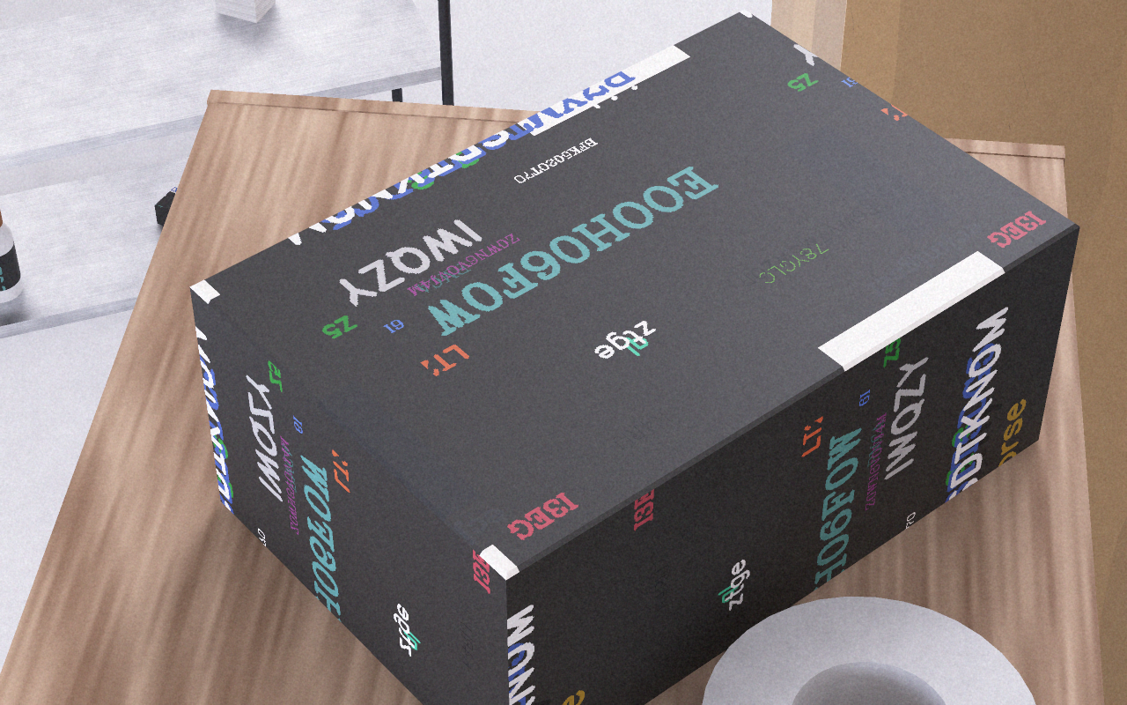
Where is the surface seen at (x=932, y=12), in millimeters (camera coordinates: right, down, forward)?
(190, -174, 1203)

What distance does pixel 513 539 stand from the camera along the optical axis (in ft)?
1.41

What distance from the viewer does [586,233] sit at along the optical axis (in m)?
0.49

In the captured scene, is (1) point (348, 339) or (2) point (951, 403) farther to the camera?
(2) point (951, 403)

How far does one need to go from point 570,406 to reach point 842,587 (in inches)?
3.49

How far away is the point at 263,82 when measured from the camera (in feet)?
7.35

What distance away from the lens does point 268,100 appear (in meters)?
0.63

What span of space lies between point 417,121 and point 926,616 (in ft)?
0.73

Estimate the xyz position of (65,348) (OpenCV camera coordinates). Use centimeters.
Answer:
(-48.6, -0.4, 228.7)

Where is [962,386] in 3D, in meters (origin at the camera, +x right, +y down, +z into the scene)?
(0.085, 0.007, 0.499)

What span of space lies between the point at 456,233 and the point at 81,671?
12.1 cm

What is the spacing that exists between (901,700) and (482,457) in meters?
0.10

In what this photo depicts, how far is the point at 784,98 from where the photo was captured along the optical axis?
1.727 feet

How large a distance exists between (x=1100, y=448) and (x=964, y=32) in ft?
1.05

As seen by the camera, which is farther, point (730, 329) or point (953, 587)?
point (953, 587)

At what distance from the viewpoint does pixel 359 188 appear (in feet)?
1.99

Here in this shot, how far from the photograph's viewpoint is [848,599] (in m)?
0.48

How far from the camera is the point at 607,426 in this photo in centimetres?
45.0

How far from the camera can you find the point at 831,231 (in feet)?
1.61

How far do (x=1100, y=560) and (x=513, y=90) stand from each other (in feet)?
4.13
